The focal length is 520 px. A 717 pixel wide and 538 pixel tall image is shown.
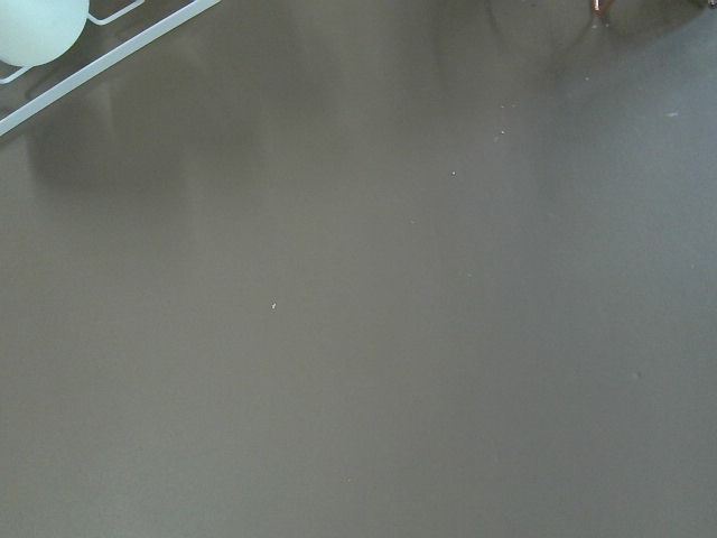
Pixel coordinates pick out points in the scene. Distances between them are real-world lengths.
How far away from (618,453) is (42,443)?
43.9 cm

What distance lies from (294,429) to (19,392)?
21.2 centimetres

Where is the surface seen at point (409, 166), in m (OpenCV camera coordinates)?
(0.039, -0.081, 0.399)

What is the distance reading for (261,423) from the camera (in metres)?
0.397

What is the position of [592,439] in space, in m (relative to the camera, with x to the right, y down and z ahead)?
(0.176, 0.127, 0.393)

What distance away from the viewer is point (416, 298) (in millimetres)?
396

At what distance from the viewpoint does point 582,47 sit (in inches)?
15.73

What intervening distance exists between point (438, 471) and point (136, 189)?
314 millimetres

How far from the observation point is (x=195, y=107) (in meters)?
0.400

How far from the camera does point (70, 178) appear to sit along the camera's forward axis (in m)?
0.400

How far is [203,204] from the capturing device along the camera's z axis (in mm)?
399

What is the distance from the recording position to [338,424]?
0.396m

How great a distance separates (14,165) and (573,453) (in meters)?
0.480

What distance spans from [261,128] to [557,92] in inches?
8.99

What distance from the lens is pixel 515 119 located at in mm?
399

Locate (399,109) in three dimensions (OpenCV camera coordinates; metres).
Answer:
(0.031, -0.125, 0.399)

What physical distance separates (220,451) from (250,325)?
0.098m

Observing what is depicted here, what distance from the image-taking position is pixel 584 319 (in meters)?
0.395
